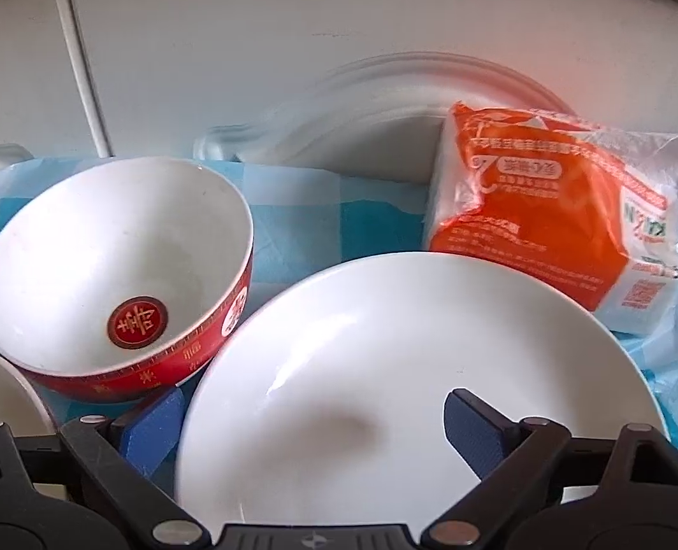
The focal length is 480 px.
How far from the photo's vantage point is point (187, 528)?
0.059 meters

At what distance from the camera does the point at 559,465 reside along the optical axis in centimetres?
8.1

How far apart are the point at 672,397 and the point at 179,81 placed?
276mm

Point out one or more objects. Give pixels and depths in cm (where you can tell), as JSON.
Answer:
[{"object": "large white plate", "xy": [408, 380]}, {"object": "deep round bowl", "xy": [115, 273], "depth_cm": 19.3}]

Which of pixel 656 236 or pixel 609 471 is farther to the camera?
pixel 656 236

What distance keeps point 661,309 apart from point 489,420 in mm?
126

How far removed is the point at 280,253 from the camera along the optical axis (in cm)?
21.3

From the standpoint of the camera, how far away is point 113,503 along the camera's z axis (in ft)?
0.206

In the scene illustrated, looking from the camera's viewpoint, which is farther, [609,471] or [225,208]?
[225,208]

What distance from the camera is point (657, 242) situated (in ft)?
0.521

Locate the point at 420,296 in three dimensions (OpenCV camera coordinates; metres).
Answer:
(0.031, 0.008, 0.180)

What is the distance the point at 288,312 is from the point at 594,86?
0.194 meters

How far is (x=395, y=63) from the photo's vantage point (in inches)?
8.17

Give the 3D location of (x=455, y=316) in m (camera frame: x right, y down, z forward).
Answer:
(0.045, 0.016, 0.181)

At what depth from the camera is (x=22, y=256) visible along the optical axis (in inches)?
6.32

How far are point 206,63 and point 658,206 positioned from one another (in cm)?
21.7

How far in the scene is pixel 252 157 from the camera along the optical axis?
0.820 feet

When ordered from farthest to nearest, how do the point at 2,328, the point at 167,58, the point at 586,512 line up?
the point at 167,58, the point at 2,328, the point at 586,512
